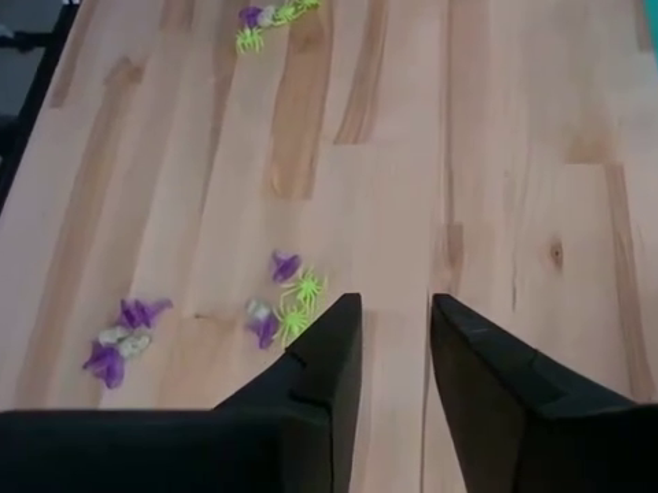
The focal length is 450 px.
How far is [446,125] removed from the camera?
33.0 cm

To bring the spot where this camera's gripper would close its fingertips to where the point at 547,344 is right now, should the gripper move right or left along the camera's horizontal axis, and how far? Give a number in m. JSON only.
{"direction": "right", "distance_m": 0.116}

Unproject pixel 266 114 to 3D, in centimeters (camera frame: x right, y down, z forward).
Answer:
(-5.1, -10.9, 37.1)

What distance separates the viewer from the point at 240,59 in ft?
1.307

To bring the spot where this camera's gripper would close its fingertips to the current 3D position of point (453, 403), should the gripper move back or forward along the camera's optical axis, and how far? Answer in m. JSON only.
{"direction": "back", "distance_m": 0.020}

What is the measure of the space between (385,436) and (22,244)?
32.8cm

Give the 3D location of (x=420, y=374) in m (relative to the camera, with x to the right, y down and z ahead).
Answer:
(0.058, 0.081, 0.276)

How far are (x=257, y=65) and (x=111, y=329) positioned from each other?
0.804 feet

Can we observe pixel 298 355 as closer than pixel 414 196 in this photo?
Yes

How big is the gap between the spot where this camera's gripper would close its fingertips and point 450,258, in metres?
0.199

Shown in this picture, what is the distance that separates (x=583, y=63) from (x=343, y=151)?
0.195m

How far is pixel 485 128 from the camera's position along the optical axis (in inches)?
12.68

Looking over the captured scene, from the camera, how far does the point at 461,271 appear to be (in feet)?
0.956

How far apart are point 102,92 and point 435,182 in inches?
12.52

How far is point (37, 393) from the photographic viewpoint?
332 millimetres

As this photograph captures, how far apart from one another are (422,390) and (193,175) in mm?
241

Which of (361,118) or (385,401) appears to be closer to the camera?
(385,401)

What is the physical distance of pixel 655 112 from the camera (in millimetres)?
296

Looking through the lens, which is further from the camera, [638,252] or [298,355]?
[638,252]

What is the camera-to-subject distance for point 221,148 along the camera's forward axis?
14.56 inches

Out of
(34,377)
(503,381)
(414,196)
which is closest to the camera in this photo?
(503,381)

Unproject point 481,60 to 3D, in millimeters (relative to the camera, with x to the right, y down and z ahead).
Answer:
(122, -148, 342)

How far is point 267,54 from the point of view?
0.394 meters

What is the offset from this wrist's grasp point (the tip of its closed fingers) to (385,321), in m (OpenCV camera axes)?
(0.019, 0.031, 0.184)

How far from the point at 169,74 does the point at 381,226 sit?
0.249m

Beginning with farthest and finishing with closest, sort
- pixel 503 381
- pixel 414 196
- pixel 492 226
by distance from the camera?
pixel 414 196
pixel 492 226
pixel 503 381

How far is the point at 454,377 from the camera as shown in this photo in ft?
0.282
